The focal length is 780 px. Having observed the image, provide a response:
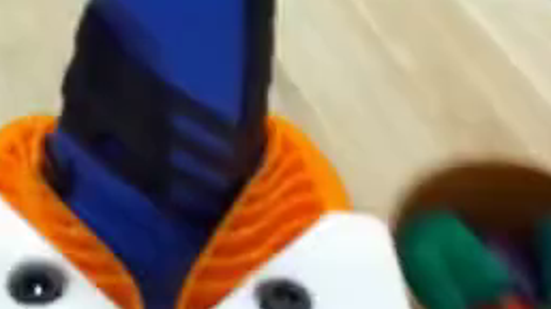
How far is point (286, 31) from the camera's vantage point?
26.06 inches

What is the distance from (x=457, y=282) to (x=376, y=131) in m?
0.190

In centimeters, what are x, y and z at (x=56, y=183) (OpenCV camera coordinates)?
(-4.9, 0.7, 17.2)

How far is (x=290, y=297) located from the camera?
152mm

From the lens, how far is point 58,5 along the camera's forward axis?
640 mm

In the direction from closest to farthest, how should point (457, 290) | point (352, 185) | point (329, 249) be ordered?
point (329, 249) → point (457, 290) → point (352, 185)

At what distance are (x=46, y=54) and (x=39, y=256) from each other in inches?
19.40

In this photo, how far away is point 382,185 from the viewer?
1.873 feet

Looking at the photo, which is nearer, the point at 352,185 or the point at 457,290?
the point at 457,290

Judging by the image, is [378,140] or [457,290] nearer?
[457,290]

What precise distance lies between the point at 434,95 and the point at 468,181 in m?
0.175

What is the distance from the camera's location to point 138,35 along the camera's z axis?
0.159m

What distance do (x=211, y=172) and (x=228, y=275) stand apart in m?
0.025

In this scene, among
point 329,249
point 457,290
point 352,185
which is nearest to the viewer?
point 329,249

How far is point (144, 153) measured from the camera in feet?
0.553

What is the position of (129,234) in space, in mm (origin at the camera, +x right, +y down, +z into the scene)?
(-33, 18, 175)

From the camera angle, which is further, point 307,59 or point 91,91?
point 307,59

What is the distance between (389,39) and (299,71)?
0.279ft

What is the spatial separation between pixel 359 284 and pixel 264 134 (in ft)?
0.136

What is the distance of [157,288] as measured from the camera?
0.180m

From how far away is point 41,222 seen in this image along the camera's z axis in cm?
15.4

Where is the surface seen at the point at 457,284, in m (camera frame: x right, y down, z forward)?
(0.089, 0.064, 0.428)

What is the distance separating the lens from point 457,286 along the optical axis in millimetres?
428
